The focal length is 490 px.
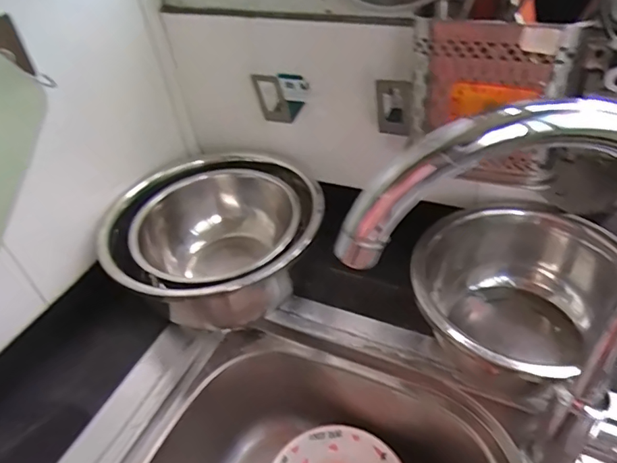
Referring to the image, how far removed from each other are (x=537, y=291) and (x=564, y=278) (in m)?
0.052

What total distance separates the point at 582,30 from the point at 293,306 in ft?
1.423

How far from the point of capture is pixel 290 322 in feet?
2.053

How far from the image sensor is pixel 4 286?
504 mm

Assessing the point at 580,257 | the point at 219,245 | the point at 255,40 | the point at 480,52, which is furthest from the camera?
the point at 219,245

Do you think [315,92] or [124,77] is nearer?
[315,92]

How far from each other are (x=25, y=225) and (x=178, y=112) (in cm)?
42.7

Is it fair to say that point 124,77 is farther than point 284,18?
Yes

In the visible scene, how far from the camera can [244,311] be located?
0.584m

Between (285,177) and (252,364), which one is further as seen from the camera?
(285,177)

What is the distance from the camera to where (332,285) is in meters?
0.651

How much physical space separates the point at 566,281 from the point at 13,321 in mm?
602

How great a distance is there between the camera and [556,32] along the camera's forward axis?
41.2 centimetres

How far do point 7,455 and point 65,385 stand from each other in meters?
0.086

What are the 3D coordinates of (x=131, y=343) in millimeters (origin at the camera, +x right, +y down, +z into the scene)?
(-229, 144, 631)

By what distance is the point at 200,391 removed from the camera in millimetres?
576

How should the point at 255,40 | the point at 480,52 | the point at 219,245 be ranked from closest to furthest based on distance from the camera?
the point at 480,52, the point at 255,40, the point at 219,245

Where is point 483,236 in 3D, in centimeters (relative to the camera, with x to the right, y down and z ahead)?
(20.0, 0.6, 56.1)

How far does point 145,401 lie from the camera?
55.0 centimetres

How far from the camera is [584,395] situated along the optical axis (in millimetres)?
384

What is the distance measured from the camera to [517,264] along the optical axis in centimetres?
56.4

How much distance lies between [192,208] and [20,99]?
245mm

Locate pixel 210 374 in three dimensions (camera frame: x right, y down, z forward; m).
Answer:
(-0.118, 0.173, 0.587)
